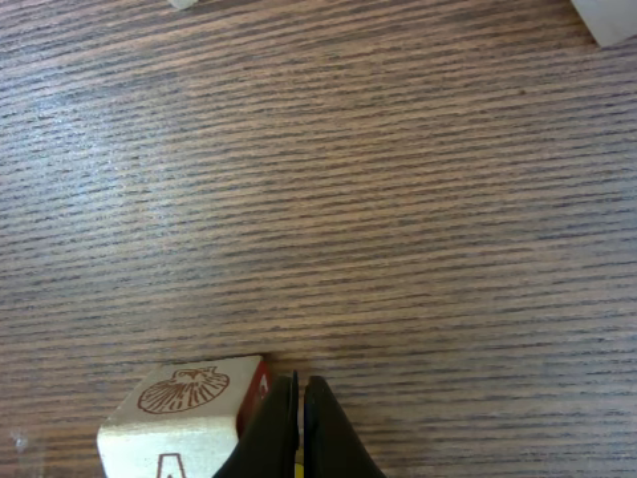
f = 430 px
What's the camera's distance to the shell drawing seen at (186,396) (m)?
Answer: I'd say 0.093 meters.
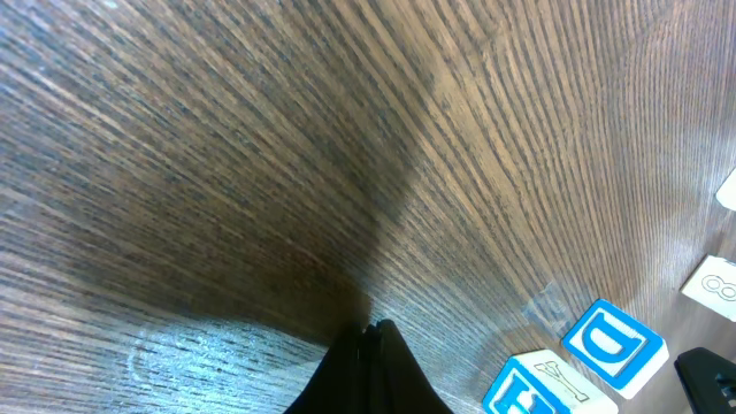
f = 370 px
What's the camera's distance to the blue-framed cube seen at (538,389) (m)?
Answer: I'd say 0.147 meters.
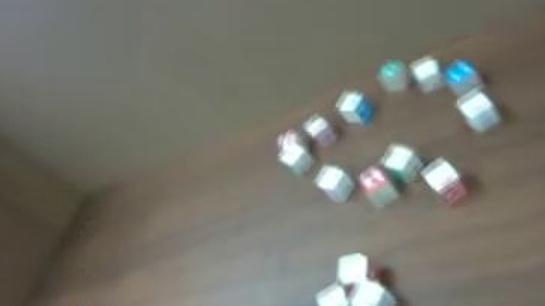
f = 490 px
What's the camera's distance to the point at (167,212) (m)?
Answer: I'd say 0.896 meters.
